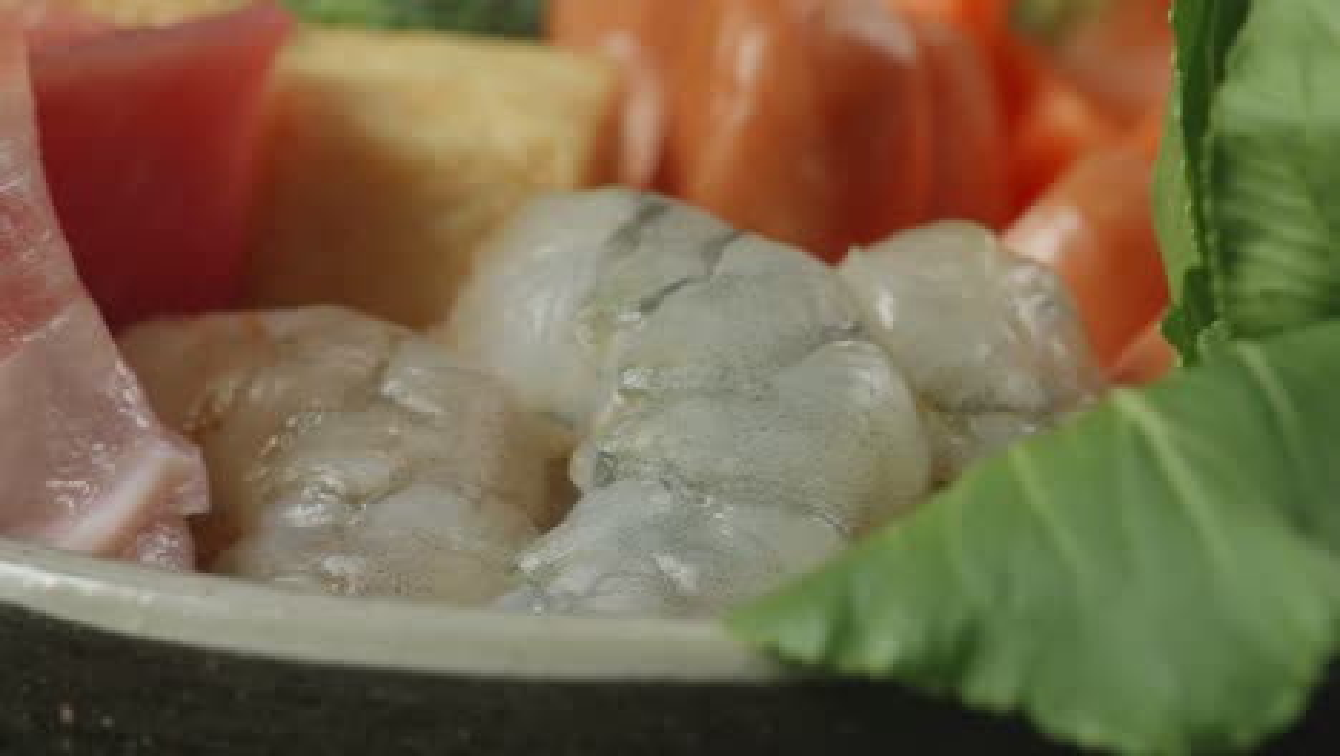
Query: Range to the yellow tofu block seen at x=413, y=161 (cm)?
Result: 31.6
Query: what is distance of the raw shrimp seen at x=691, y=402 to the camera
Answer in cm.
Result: 25.0
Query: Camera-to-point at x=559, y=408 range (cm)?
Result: 26.8
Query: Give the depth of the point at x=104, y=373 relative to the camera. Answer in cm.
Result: 25.8
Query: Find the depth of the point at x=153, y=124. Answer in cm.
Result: 29.3
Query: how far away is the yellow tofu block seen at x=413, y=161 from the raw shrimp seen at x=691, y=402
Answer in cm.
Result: 7.5
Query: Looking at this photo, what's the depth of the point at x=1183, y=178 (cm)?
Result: 24.3
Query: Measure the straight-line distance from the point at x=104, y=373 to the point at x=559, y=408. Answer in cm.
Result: 3.7
